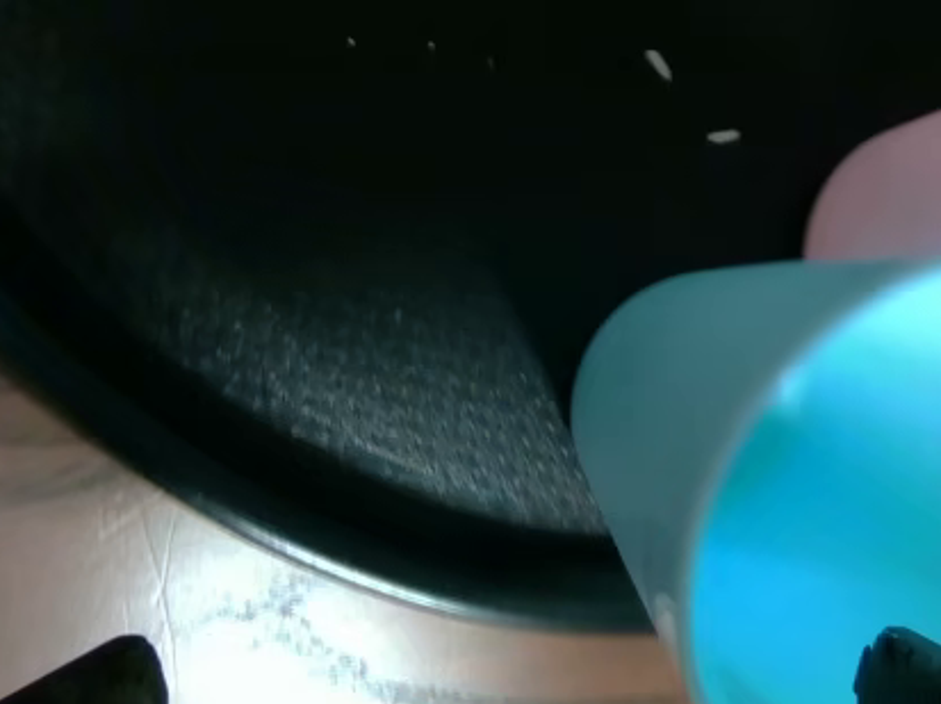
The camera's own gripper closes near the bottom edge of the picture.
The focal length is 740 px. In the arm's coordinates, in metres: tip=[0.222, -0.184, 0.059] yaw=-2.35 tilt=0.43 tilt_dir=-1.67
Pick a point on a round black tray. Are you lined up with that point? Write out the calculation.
Round black tray: pixel (288, 219)
Where the gripper would land: (415, 531)
Gap right in the picture ≈ -0.022 m
Gap up in the picture ≈ 0.059 m
Picture right, in the arm's axes = (cos(yaw), sin(yaw)) = (cos(-2.35), sin(-2.35)) = (-0.703, -0.711)
Picture up, in the arm's axes = (-sin(yaw), cos(yaw)) = (0.711, -0.703)
Move = gap right × picture right + gap up × picture up = -0.022 × (-0.703, -0.711) + 0.059 × (0.711, -0.703) = (0.057, -0.026) m
Goal = tip + move = (0.222, -0.184) + (0.057, -0.026) = (0.279, -0.210) m
Length of the move = √(0.057² + (-0.026)²) = 0.063 m
Lined up (within 0.02 m)? 0.063 ≥ 0.02, so no
